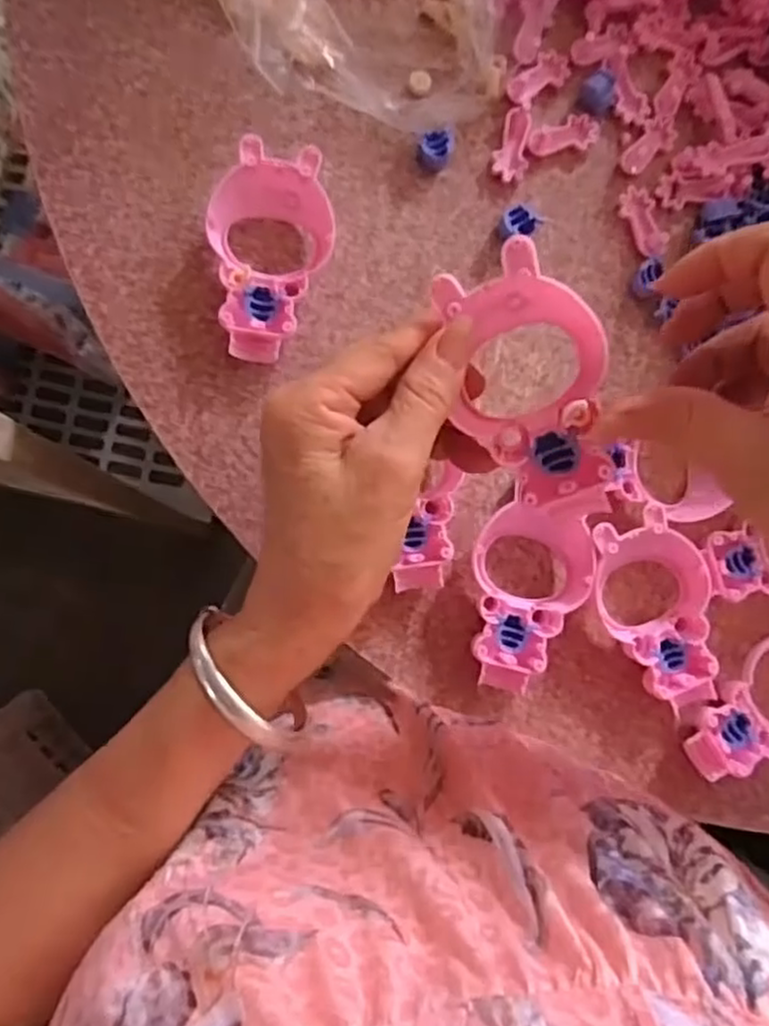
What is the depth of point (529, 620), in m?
0.347
